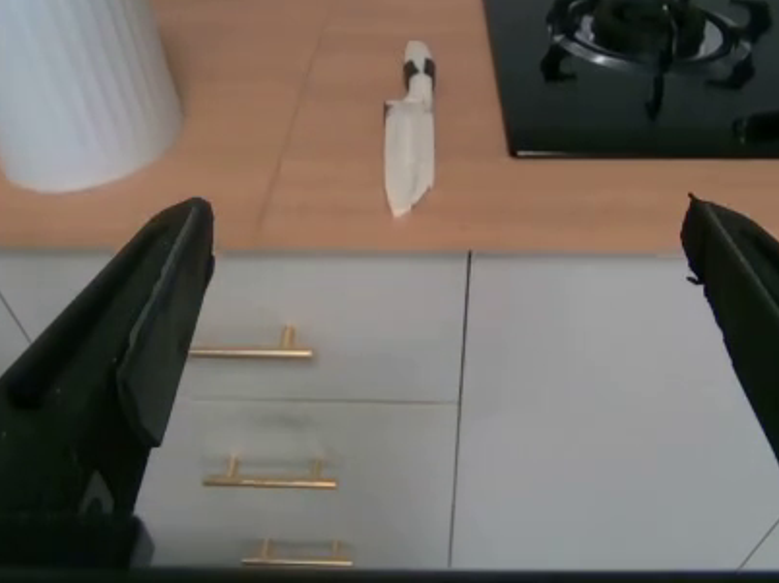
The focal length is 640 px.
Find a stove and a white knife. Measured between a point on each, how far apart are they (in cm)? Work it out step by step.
Stove: at (694, 66), depth ≈ 60.5 cm
White knife: at (411, 111), depth ≈ 53.6 cm
Difference in the image plane ≈ 27.8 cm
Depth difference = 60.5 − 53.6 = 6.9 cm
Total distance = √(difference in the image plane² + depth difference²) = √(27.8² + 6.9²) = 28.6 cm
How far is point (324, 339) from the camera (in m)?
0.543
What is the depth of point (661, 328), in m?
0.512
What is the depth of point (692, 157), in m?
0.500
